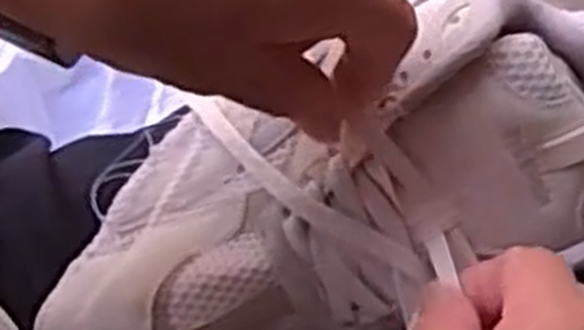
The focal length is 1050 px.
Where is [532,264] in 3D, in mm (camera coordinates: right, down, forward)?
(74, 31, 321)

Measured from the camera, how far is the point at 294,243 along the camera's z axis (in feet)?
1.221

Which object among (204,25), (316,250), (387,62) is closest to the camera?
(204,25)

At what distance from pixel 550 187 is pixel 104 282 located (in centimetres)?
16.3

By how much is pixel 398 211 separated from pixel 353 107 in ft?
0.144

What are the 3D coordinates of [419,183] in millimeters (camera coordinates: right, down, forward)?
(44, 6, 360)

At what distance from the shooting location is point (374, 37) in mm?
322

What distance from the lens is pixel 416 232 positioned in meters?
0.365

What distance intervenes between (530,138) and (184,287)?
13.0 cm

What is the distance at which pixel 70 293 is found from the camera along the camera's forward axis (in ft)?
1.289

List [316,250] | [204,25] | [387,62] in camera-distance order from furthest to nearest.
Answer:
[316,250]
[387,62]
[204,25]

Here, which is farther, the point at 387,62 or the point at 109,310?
the point at 109,310

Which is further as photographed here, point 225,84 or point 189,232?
point 189,232

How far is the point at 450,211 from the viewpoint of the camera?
0.362 meters

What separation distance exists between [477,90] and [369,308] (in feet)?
0.292

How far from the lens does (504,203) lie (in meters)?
0.361

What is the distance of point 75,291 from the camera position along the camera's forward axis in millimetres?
393

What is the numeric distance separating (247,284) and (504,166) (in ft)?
0.322

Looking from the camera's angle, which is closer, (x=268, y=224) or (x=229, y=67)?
(x=229, y=67)

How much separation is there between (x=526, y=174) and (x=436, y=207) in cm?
3.3

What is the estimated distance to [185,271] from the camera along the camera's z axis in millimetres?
371

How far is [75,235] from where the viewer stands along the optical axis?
416mm

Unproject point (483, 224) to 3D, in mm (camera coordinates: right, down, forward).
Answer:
(67, 21, 364)
